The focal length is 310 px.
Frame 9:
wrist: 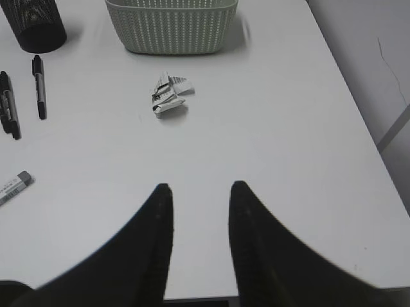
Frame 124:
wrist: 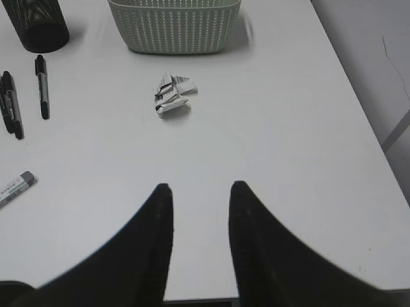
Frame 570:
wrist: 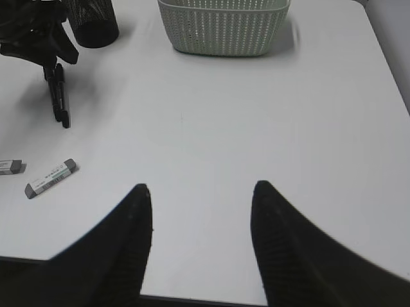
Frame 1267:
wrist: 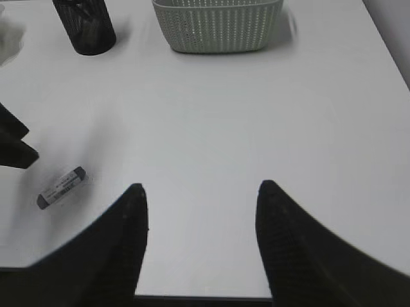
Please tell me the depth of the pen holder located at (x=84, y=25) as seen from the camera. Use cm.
49.9 cm
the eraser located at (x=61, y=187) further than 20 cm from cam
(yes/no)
yes
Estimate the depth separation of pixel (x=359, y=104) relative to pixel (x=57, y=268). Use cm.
36.1 cm
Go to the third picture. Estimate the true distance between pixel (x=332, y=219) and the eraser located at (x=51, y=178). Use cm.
32.2 cm
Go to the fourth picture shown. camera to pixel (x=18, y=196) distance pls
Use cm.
38.5 cm
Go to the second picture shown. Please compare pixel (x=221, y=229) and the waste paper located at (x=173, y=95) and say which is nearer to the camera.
pixel (x=221, y=229)
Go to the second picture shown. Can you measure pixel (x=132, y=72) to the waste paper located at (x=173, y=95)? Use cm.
9.9 cm
